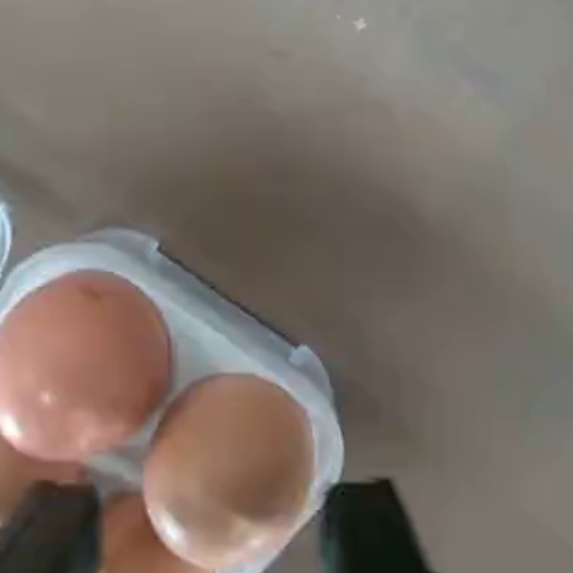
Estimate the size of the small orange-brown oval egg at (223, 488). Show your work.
True size ≈ 4.7 cm
Endpoints: (194, 563), (265, 381)
Size in pixels = sqrt((265 - 194)^2 + (563 - 381)^2) = 195 px
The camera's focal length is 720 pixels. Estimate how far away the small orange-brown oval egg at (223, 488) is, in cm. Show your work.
Depth = focal length * true size / size in pixels = 720 * 4.7 / 195 = 17.4 cm
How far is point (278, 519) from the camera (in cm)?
17.6
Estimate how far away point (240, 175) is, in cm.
20.6
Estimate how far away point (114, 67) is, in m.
0.20
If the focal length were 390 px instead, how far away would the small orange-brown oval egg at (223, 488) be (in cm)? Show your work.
Depth = focal length * true size / size in pixels = 390 * 4.7 / 195 = 9.4 cm
